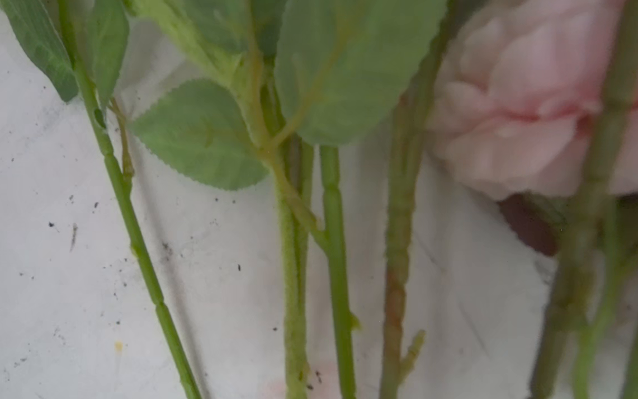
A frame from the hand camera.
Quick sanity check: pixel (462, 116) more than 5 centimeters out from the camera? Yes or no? Yes.
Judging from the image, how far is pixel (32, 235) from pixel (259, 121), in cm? ~13.5 centimeters.
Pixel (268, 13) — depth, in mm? ~95 millimeters.
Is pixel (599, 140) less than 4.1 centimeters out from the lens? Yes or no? No.
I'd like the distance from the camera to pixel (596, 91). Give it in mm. ~82 millimeters.
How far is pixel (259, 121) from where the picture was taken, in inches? ~4.0 inches.
